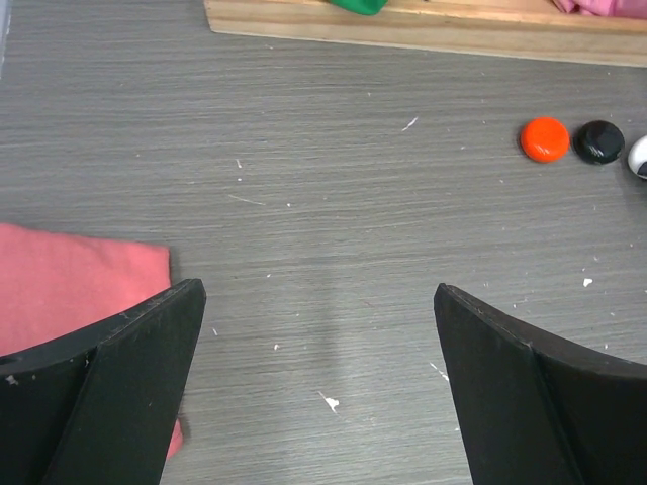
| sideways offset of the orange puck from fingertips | 23.1 cm right |
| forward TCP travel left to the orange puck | 26.6 cm |
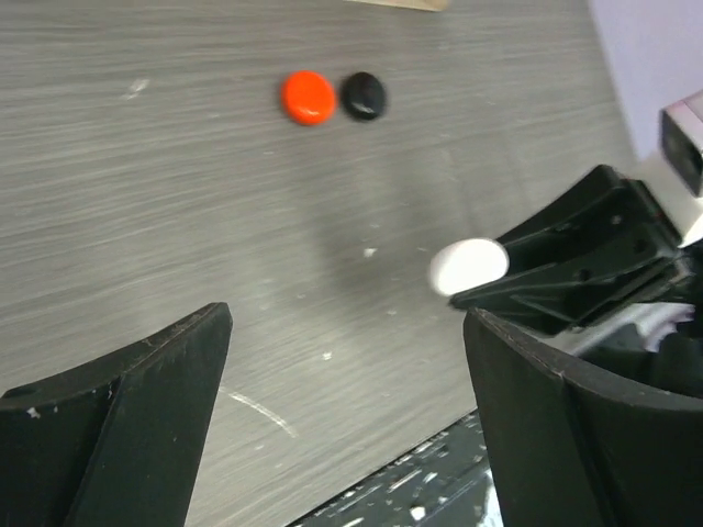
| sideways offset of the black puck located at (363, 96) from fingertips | 1.2 cm right |
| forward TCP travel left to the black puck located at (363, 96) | 31.1 cm |
